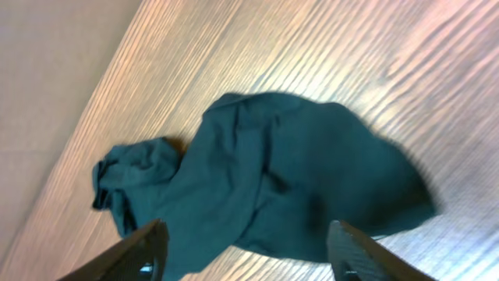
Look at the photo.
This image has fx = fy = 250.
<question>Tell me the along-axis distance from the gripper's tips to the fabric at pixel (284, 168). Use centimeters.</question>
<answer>It's 19.2 centimeters.</answer>
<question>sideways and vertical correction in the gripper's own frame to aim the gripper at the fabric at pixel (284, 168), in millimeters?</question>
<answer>The gripper should go 44 millimeters right and 87 millimeters down.</answer>
